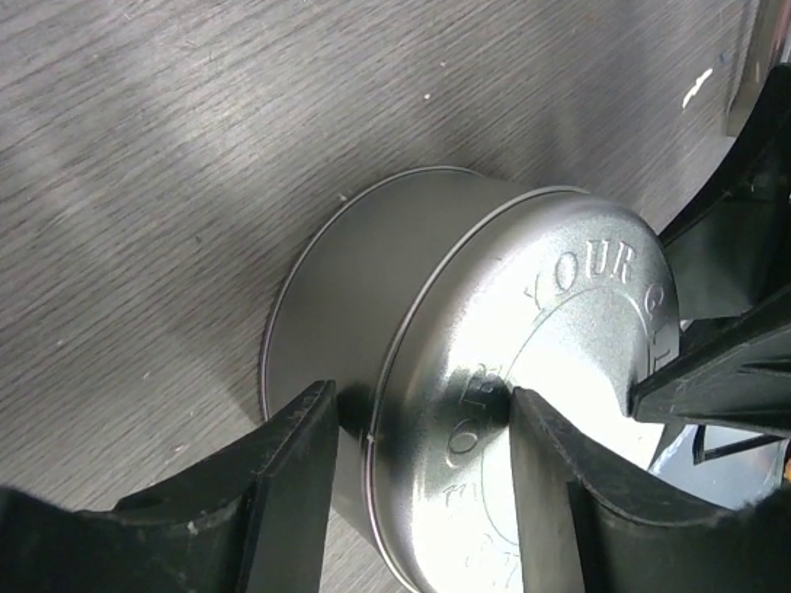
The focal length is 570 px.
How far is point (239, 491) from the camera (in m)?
0.08
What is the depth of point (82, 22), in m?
0.12
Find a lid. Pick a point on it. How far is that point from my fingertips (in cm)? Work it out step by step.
Where the fingertips would meet: at (420, 395), depth ≈ 14.9 cm
Lid: at (553, 300), depth ≈ 15.4 cm
Forward = object depth - fingertip depth = 15.4 - 14.9 = 0.5 cm
Right of the fingertips ≈ 3.6 cm
Down from the fingertips ≈ -2.5 cm
Distance = √(forward² + right² + down²) = √(0.5² + 3.6² + (-2.5)²) = 4.4 cm
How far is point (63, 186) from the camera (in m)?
0.13
